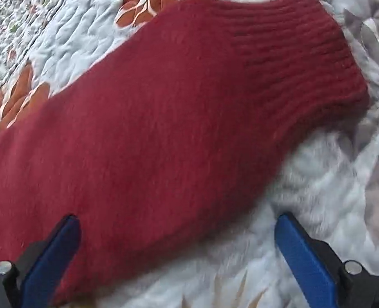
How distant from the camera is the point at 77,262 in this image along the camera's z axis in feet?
0.404

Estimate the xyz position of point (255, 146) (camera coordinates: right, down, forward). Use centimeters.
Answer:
(2.8, -0.3, 10.4)

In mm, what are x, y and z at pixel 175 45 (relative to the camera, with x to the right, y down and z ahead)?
(-7, -54, 116)

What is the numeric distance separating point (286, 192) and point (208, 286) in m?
0.056

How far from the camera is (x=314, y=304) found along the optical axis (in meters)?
0.070

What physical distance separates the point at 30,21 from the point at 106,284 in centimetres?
25.3

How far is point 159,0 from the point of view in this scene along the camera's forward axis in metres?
0.137

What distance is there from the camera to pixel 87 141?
129 mm

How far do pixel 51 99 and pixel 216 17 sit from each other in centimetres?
12.4

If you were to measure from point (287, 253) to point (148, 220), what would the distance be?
0.064 m

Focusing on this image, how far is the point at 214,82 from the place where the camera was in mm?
107

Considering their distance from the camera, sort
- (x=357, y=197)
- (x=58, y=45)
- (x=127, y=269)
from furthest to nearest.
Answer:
1. (x=58, y=45)
2. (x=127, y=269)
3. (x=357, y=197)

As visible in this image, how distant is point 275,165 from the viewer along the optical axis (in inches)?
4.18

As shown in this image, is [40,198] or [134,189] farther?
[40,198]

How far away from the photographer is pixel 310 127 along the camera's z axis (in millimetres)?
106

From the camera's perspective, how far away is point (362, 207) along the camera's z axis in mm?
97

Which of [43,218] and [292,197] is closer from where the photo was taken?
[292,197]

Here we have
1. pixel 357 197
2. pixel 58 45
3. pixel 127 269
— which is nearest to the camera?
pixel 357 197

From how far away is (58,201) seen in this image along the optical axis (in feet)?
0.430

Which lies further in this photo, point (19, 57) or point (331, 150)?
point (19, 57)

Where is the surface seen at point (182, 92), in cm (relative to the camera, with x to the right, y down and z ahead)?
(-0.3, -2.8, 11.1)

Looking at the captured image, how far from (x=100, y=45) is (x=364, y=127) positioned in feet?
0.552

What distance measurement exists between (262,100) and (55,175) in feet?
0.395
